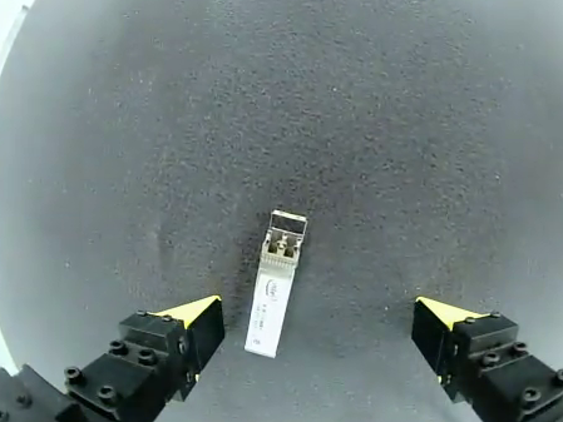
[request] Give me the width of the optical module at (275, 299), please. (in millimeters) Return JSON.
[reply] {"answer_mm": 14}
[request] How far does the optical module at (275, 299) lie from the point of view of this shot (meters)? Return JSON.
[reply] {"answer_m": 0.096}
